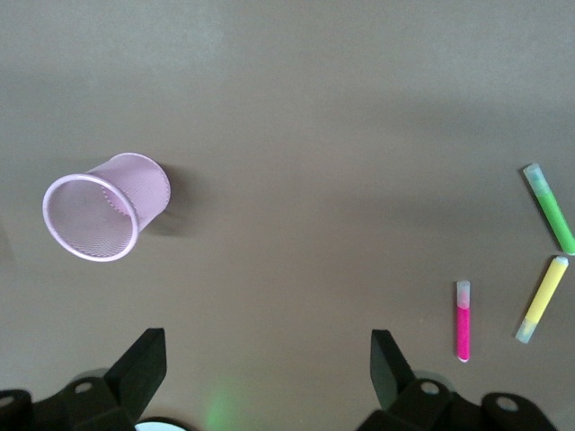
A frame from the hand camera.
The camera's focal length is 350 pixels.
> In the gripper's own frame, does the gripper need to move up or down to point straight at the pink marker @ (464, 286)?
down
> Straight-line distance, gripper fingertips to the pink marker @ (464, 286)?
36.6 cm
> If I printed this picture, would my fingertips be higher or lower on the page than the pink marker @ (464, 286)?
lower
